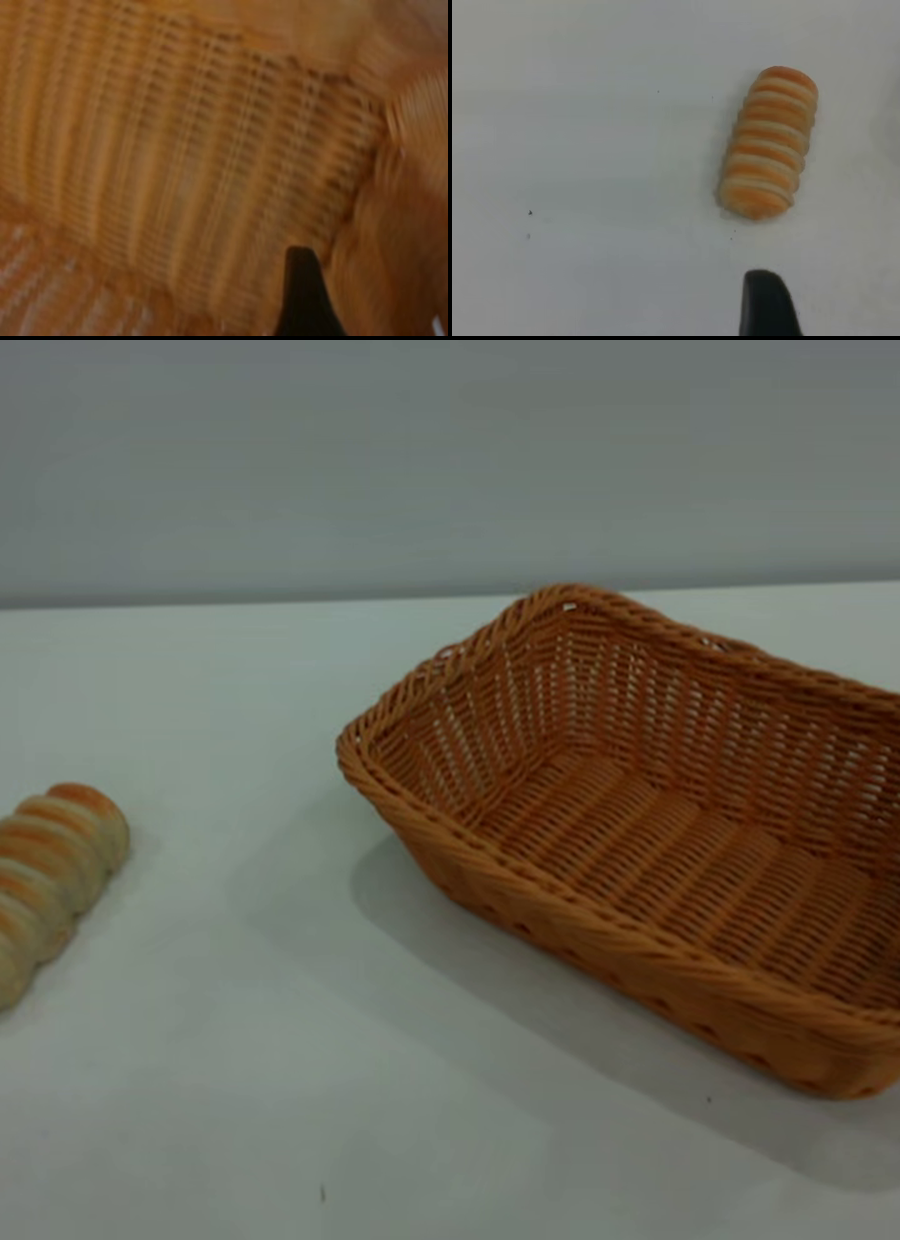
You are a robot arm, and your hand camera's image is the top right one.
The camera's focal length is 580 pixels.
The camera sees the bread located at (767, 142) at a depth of 486 mm.
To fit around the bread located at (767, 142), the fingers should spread 66 mm.
